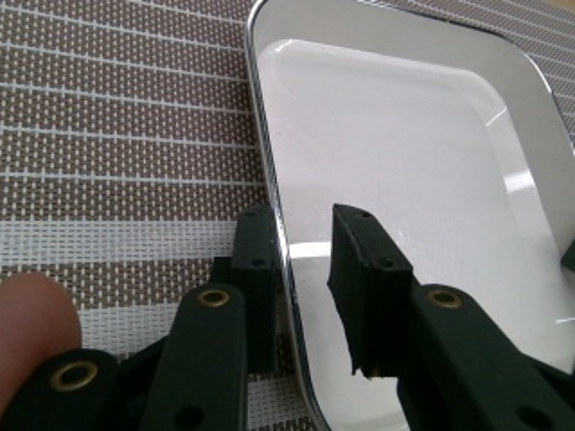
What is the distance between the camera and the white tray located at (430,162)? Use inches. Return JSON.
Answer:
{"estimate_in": 6.6}
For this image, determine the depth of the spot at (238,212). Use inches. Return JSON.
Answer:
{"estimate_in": 4.7}
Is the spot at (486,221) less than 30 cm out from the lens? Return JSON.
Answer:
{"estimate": true}
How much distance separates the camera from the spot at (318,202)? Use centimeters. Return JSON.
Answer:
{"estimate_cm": 13.5}
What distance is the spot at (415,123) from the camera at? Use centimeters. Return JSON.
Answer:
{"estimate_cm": 17.1}
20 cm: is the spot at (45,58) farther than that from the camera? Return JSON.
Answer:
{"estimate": false}
